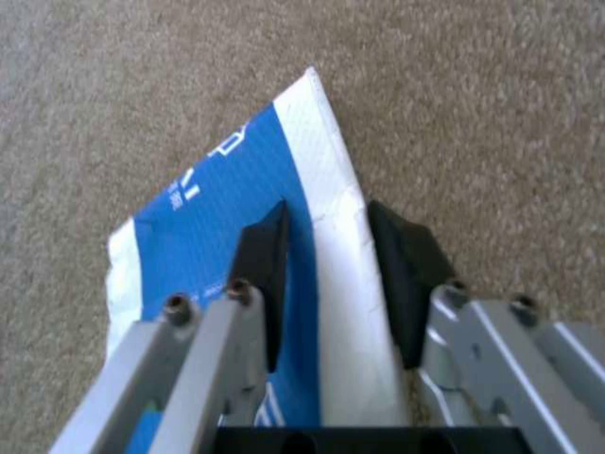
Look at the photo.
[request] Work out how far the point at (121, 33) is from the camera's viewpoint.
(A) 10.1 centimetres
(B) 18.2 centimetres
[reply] (B)
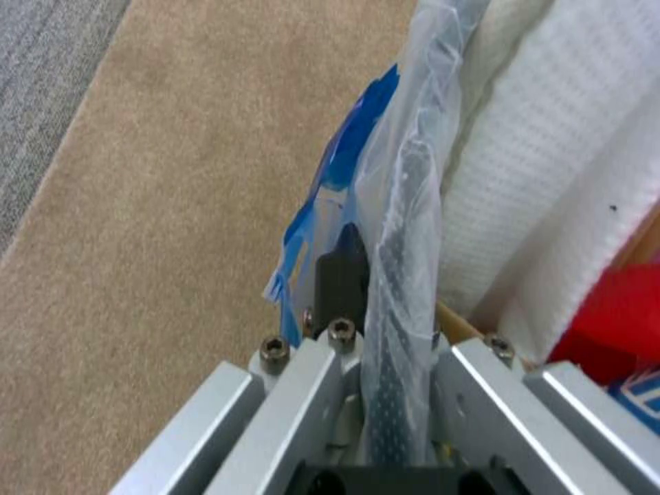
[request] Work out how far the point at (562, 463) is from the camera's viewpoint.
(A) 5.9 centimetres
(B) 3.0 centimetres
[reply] (A)
